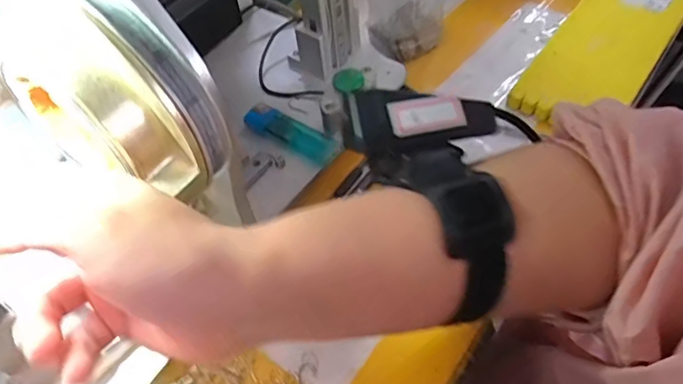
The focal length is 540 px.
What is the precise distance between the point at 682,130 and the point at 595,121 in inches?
1.60

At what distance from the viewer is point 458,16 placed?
0.53 metres

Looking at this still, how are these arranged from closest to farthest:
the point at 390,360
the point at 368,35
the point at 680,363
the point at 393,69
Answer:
the point at 680,363 → the point at 390,360 → the point at 393,69 → the point at 368,35

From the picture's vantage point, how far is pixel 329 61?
432 mm

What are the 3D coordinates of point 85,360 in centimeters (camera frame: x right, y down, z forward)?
(-9.8, 6.4, 20.6)

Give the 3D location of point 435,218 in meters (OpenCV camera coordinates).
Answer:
(0.039, 0.011, 0.227)

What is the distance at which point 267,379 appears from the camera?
30.9 centimetres

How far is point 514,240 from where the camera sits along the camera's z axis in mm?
238

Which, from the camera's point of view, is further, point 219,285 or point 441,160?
point 441,160

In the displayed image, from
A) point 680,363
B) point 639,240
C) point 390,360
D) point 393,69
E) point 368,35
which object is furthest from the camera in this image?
point 368,35

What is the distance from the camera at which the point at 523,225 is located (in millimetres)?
240

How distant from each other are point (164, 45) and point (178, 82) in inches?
0.58

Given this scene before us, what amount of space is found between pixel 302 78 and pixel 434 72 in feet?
0.55

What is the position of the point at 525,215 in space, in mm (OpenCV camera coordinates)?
(82, 10, 241)

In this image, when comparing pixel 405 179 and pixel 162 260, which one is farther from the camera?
pixel 405 179

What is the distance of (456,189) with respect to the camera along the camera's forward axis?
0.23 metres

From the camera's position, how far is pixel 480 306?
243mm

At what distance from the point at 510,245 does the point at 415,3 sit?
0.28 meters

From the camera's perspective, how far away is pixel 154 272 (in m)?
0.18

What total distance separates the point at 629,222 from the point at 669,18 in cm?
33.5

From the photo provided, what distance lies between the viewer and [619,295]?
242 millimetres

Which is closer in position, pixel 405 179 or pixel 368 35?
pixel 405 179

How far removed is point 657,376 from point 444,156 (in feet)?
0.43
